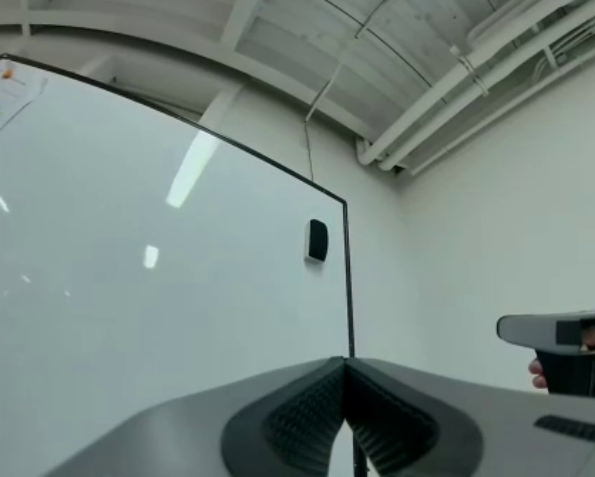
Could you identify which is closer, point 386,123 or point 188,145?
point 188,145

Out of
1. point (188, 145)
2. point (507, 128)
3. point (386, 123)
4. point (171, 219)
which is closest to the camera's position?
point (171, 219)

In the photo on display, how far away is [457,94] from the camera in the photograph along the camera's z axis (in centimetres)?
112.7

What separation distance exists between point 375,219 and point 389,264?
0.323 metres

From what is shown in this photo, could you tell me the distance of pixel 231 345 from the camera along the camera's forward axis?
0.372 meters

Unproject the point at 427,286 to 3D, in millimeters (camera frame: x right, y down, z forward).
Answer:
(896, 333, 1288)

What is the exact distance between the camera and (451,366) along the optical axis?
946 millimetres

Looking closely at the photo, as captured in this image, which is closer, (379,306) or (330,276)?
(330,276)

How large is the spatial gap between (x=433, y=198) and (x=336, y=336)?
149.4 centimetres

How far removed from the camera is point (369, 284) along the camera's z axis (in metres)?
1.091

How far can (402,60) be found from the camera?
118.9 centimetres

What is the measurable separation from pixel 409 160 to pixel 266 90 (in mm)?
1245

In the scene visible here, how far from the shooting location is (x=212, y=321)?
0.375m

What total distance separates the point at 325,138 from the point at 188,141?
1.245 m

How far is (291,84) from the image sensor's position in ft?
4.265

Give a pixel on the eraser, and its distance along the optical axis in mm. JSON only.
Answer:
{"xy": [316, 239], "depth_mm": 561}

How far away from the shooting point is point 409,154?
1.606 metres

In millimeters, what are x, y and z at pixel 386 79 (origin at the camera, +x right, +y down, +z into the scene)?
(600, -1215, 1333)
